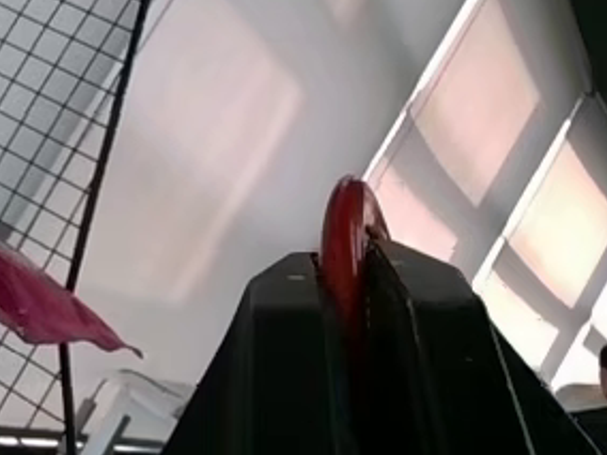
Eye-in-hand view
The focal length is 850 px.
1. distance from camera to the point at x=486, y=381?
approximately 6.9 cm
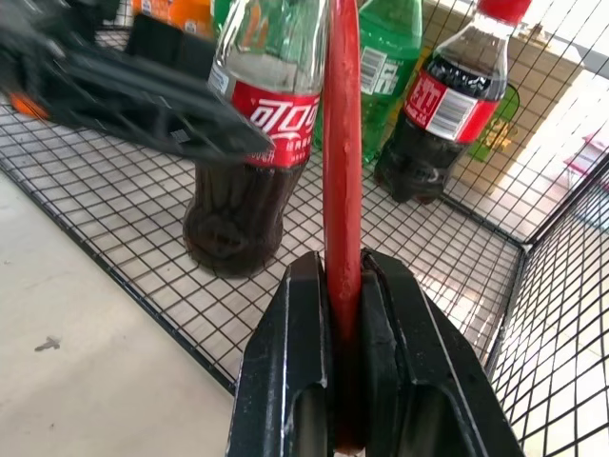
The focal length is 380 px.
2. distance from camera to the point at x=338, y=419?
approximately 6.5 cm
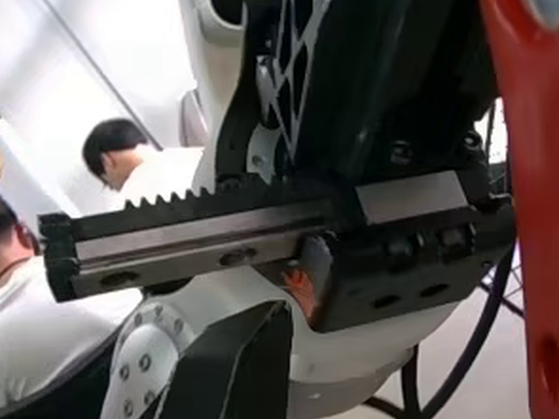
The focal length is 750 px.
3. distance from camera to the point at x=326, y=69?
approximately 10.2 cm
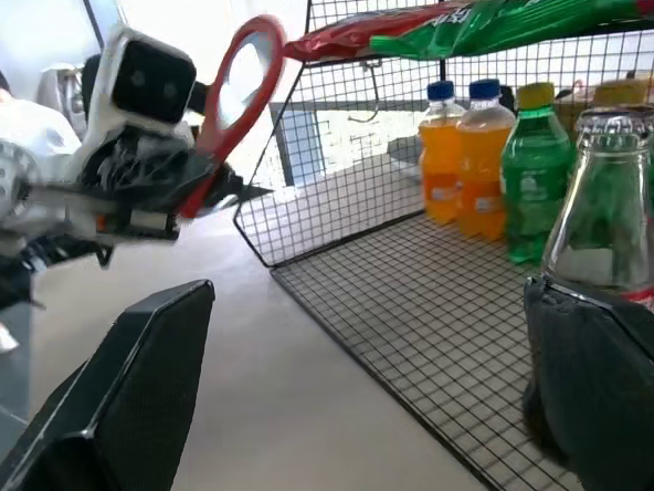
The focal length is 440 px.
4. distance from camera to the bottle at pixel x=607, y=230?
approximately 19.2 cm
